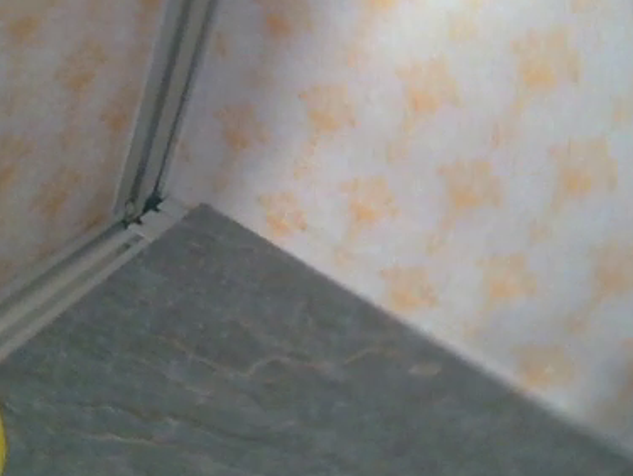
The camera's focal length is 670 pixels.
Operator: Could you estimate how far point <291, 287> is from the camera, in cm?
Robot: 64
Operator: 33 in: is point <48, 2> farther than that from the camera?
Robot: no
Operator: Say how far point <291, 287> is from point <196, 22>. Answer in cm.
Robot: 26
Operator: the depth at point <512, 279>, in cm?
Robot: 60
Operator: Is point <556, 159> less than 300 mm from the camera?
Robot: no
